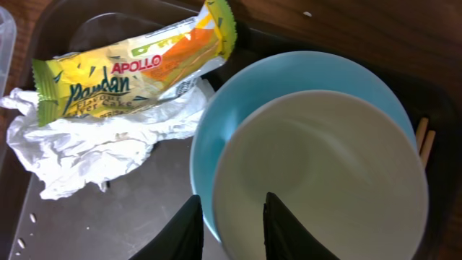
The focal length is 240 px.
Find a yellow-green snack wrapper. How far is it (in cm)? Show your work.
Pixel: (108, 81)
Endpoints: (40, 100), (236, 35)
Size in the image = √((236 - 40)² + (100 - 35)²) = 206 px
Physical size ≈ 13.0 cm
Depth = focal length · physical size / size in the image = 240 · 13.0 / 206 = 15.1 cm
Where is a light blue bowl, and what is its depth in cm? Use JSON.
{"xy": [291, 72], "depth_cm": 12.5}
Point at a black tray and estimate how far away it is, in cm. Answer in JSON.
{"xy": [95, 224], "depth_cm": 17.0}
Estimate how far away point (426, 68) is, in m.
0.174
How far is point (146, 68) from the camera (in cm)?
15.3
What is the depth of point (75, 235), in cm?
17.0
